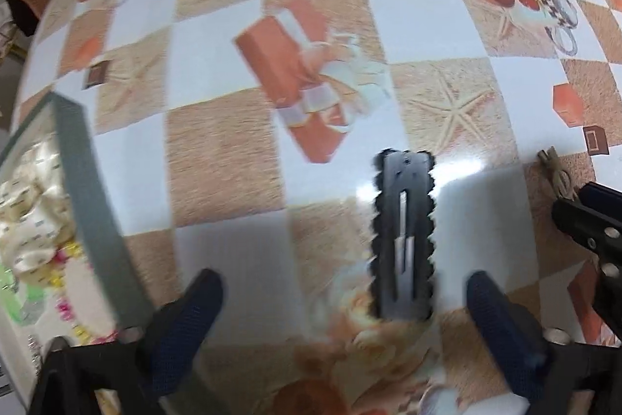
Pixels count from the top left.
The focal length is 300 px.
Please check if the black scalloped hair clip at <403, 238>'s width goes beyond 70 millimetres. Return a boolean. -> False
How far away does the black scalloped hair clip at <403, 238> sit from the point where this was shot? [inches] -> 5.4
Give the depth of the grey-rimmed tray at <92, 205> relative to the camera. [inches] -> 4.9
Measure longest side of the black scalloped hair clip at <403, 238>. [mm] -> 80
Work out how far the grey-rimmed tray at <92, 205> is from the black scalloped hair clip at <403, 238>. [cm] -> 16.9
